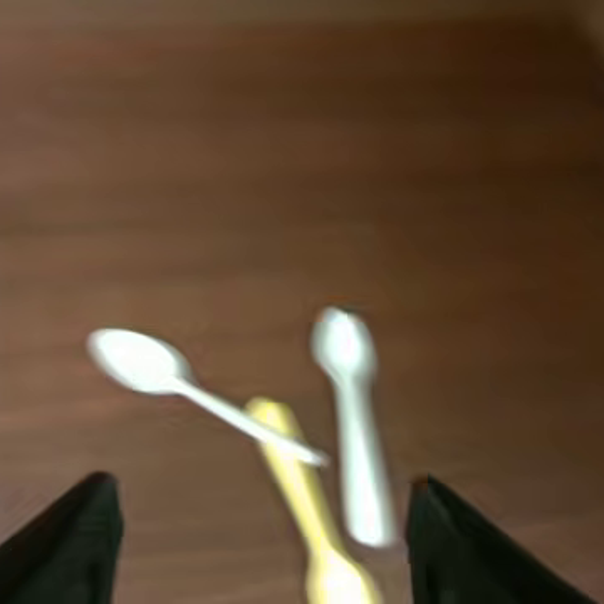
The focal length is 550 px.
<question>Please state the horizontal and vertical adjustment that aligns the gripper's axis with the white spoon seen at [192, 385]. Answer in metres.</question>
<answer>Left: 0.050 metres, down: 0.140 metres</answer>
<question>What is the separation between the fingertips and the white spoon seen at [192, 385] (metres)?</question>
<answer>0.290 metres</answer>
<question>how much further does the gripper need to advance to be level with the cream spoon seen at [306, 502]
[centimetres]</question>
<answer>19.4 centimetres</answer>
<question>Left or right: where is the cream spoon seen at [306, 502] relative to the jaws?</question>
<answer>Right</answer>
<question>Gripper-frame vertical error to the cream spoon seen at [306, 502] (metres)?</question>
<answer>Down: 0.194 metres</answer>
